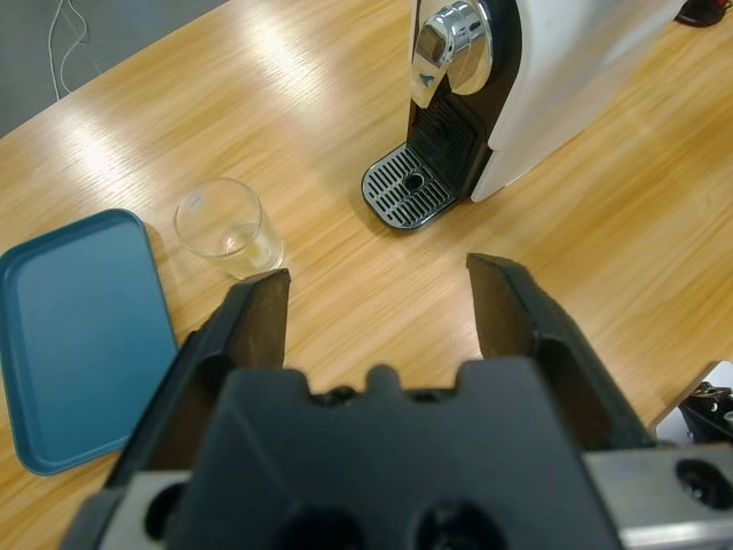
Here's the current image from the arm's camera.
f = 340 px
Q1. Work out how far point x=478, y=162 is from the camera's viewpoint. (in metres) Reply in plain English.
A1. Point x=478, y=162 has a depth from the camera of 0.288 m.

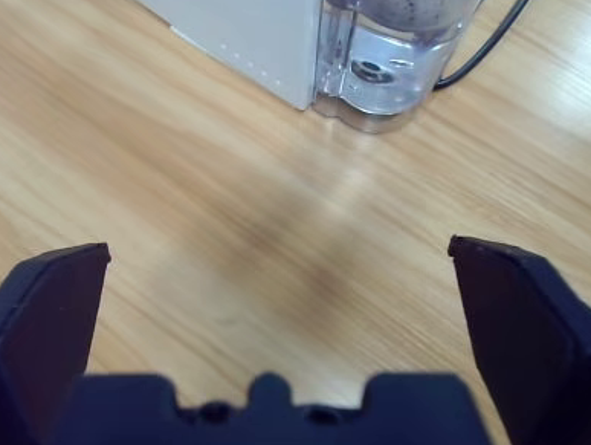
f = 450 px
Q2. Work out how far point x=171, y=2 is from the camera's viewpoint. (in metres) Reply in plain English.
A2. Point x=171, y=2 has a depth from the camera of 0.322 m.

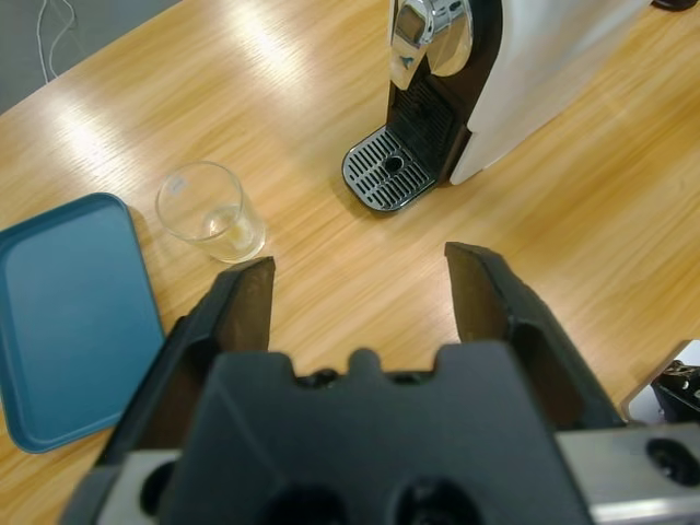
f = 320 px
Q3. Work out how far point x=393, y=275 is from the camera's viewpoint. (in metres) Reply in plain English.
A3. Point x=393, y=275 has a depth from the camera of 0.341 m.

